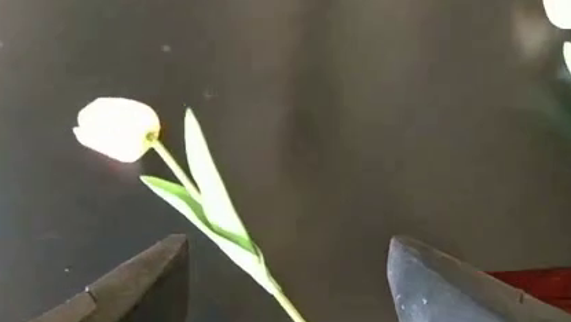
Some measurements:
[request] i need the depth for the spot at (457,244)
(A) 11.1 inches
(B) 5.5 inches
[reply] A
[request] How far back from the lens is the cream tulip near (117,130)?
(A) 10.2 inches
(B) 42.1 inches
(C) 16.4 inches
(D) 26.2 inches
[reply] A
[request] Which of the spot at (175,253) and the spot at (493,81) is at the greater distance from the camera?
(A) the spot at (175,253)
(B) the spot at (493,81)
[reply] B
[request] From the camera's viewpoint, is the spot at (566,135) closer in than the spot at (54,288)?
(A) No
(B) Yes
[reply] A
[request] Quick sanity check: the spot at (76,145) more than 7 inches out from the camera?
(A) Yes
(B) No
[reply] A
